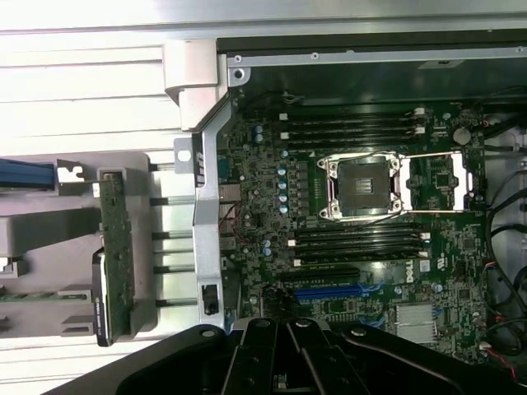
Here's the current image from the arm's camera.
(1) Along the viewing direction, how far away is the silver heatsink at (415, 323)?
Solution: About 365 millimetres.
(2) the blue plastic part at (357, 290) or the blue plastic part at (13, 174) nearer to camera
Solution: The blue plastic part at (13, 174).
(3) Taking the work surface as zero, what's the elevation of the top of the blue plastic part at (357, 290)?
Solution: About 29 millimetres.
